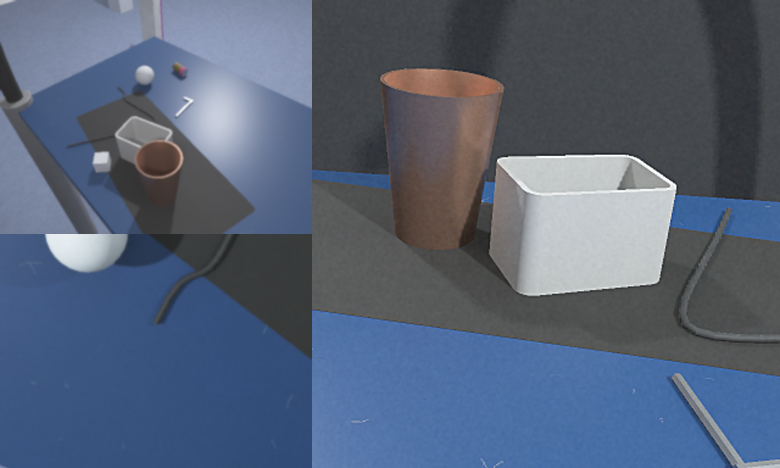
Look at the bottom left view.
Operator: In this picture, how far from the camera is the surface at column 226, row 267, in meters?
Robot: 0.426 meters.
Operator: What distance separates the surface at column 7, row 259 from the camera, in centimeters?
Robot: 43.2 centimeters, roughly.
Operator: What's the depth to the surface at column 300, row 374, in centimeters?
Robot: I'd estimate 45.0 centimeters.
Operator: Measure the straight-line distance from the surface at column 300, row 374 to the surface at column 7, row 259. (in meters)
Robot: Roughly 0.248 meters.
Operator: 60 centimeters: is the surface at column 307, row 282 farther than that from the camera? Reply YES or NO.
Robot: NO
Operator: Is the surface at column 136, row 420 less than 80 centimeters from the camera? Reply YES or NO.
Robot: YES
